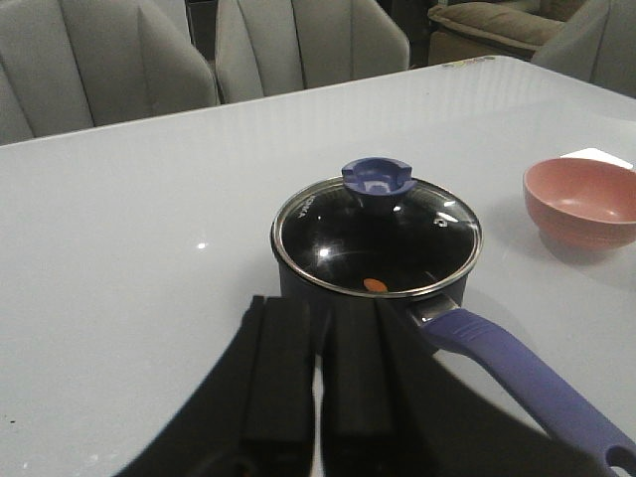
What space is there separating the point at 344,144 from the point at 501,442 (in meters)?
0.701

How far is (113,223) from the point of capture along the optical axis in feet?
1.928

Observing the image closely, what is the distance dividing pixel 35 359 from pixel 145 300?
3.95 inches

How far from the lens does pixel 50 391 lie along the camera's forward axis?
0.390 metres

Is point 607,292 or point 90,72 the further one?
point 90,72

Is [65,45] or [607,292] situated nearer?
[607,292]

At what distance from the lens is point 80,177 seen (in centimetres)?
68.5

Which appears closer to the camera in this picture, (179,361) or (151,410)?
(151,410)

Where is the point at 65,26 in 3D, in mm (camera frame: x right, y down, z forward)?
(-521, -394, 1017)

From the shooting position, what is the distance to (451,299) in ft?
1.169

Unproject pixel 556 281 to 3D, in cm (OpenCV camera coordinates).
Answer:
(23.5, 6.3, 48.7)

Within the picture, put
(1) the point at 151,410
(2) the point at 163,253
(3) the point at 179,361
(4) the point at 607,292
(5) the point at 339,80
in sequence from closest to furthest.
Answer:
(1) the point at 151,410, (3) the point at 179,361, (4) the point at 607,292, (2) the point at 163,253, (5) the point at 339,80

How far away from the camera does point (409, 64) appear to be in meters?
1.226

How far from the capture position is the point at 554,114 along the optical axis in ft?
2.736

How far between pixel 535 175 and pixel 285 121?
0.421m

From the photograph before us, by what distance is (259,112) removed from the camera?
86.6 cm

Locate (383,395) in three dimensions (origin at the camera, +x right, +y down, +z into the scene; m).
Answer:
(0.012, 0.032, 0.089)

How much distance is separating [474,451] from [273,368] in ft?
0.124

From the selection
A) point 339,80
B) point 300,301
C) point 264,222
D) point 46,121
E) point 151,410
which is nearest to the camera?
point 300,301

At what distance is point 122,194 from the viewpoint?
64.5 cm

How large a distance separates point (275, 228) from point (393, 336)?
12.46 inches

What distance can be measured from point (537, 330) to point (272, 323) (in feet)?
1.292

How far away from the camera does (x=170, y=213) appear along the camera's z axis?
603 mm
